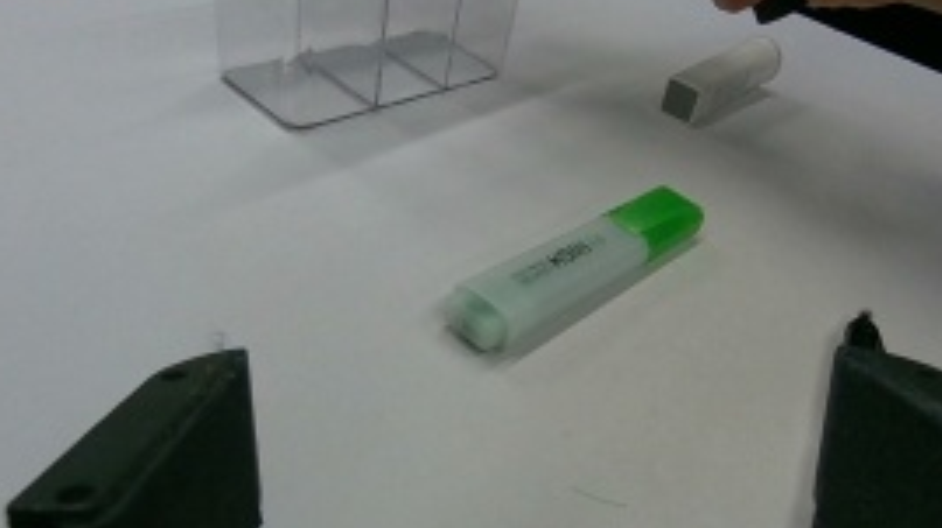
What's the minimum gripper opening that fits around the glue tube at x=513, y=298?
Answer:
2.1 centimetres
